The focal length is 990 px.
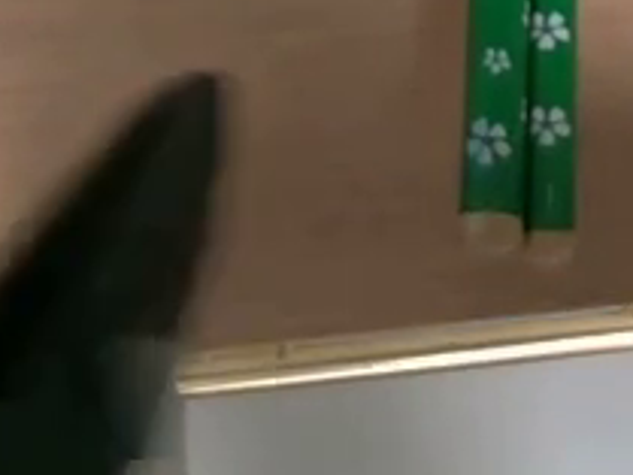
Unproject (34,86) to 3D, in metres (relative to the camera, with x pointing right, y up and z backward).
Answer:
(-0.041, 0.023, -0.159)

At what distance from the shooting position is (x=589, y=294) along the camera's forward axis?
0.459ft

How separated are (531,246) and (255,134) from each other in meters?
0.045

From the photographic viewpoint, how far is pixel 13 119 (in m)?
0.159

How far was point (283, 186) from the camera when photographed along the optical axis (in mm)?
150

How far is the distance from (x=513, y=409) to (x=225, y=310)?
1.355 feet

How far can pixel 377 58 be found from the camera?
15.0 centimetres

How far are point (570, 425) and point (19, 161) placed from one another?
42.9cm

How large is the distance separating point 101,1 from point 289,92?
0.108 feet

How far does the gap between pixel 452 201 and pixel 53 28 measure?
0.067m

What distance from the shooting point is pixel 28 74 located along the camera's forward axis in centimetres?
16.0

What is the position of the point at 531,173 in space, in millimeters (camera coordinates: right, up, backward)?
(30, 9, -134)

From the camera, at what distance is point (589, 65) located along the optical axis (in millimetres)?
143

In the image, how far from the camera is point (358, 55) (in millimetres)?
150

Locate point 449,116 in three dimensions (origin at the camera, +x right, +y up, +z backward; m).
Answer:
(0.020, 0.018, -0.147)

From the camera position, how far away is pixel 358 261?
147 mm

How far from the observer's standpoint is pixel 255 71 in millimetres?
153

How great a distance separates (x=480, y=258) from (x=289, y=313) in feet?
0.093
